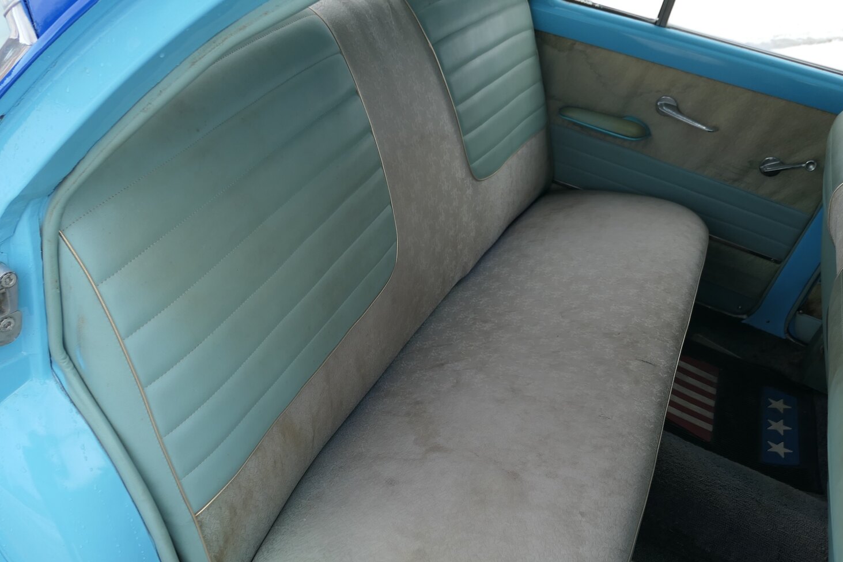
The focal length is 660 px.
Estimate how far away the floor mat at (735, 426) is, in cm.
156.0
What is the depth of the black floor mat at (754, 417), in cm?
156.0
